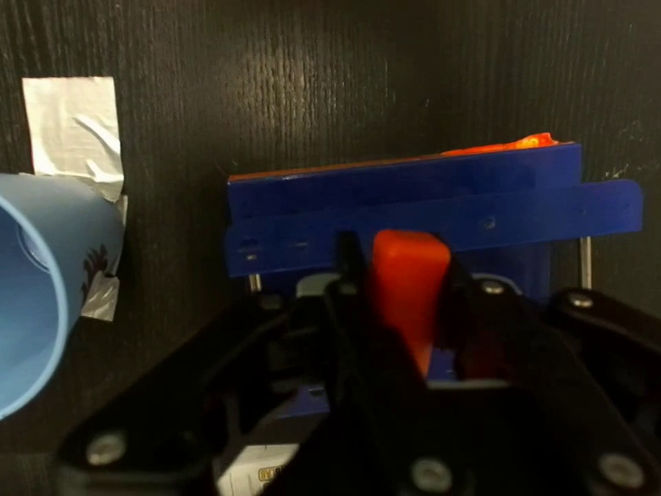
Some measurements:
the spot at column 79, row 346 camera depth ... 31 centimetres
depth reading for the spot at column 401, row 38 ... 30 centimetres
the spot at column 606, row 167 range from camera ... 32 centimetres
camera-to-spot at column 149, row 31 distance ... 28 centimetres
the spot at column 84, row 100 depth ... 28 centimetres
